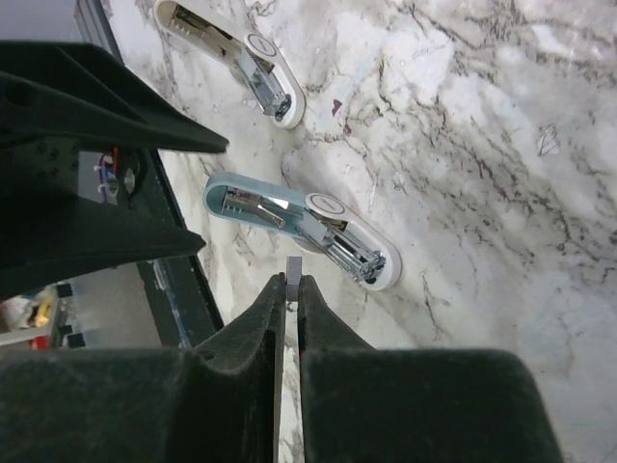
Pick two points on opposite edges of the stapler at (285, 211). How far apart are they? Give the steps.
Actual span ~ 11.0 cm
Edges: (211, 176), (400, 267)
Apparent span = sqrt((400 - 211)**2 + (267 - 176)**2) = 210 px
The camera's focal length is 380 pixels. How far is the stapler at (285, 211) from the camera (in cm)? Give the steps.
Distance from the camera = focal length * actual span / apparent span = 380 * 11.0 / 210 = 19.9 cm
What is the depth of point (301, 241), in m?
0.22
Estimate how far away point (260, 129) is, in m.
0.28
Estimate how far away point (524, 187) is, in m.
0.15
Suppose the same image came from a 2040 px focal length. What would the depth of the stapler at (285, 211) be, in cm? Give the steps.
Distance from the camera = focal length * actual span / apparent span = 2040 * 11.0 / 210 = 106.9 cm
